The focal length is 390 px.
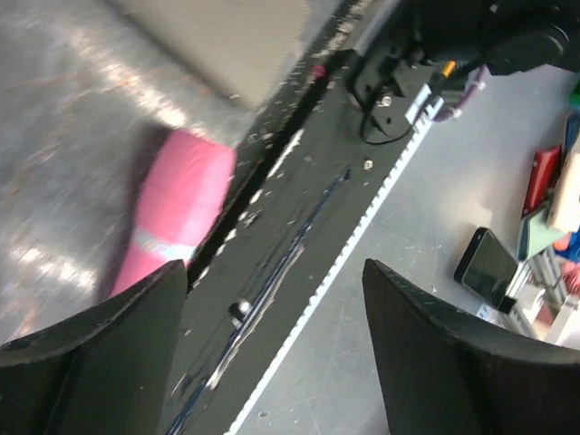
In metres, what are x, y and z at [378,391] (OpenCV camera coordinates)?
(0.108, 0.212, 0.480)

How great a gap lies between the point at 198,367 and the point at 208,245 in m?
0.099

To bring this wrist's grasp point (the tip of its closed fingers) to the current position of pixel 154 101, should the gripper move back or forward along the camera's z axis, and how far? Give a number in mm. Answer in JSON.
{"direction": "forward", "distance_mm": 76}

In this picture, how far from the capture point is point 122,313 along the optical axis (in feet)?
0.298

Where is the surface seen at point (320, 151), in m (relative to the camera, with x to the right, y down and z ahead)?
(0.024, -0.052, 0.314)

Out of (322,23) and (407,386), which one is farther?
(322,23)

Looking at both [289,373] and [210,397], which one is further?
[289,373]

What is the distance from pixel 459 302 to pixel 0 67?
1.826 ft

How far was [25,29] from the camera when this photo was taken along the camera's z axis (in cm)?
18.0

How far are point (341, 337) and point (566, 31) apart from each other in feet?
1.012

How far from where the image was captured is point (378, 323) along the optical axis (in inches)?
4.92

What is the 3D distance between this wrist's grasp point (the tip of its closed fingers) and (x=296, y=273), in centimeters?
18.7

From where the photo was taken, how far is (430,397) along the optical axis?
0.084 m

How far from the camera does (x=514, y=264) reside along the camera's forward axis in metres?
0.594

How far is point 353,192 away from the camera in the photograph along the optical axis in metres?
0.348

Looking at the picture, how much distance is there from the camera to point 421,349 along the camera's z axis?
0.089 metres

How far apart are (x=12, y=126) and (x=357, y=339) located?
0.358 metres

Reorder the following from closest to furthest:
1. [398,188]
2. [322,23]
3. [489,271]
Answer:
1. [322,23]
2. [398,188]
3. [489,271]

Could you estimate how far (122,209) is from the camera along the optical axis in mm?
232

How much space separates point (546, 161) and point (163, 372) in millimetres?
604

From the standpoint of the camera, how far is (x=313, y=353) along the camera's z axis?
381 millimetres

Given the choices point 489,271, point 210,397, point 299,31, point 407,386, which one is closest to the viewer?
point 407,386

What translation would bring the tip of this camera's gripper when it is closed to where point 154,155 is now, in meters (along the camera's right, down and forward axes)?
(-0.076, -0.056, 0.086)

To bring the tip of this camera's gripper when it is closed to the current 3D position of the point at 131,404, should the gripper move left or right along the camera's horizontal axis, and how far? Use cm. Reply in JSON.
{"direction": "left", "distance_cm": 3.1}

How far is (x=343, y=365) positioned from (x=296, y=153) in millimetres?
245

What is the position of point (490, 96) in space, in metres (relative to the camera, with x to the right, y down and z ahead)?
(0.227, -0.137, 0.448)
